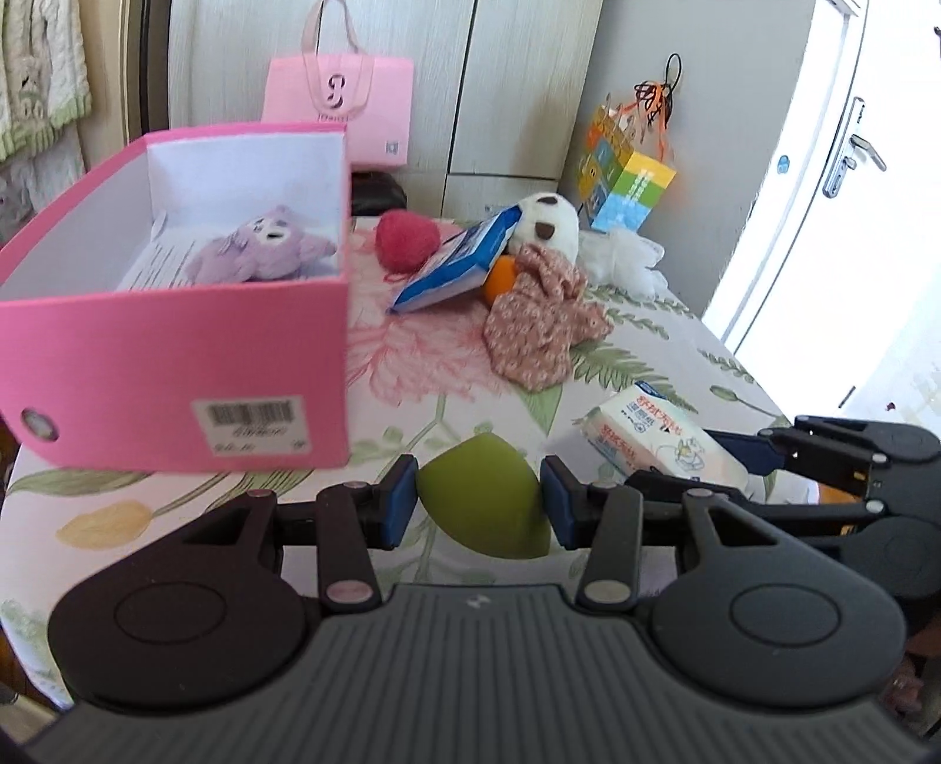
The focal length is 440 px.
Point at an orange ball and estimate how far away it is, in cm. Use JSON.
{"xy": [501, 280], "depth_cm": 32.5}
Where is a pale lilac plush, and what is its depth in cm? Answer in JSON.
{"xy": [269, 248], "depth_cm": 29.8}
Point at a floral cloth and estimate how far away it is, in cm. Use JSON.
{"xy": [426, 388], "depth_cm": 26.7}
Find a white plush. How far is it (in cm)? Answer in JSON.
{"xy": [550, 218], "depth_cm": 35.9}
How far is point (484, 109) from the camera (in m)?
0.964
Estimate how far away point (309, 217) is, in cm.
38.3
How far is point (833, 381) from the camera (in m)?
0.989
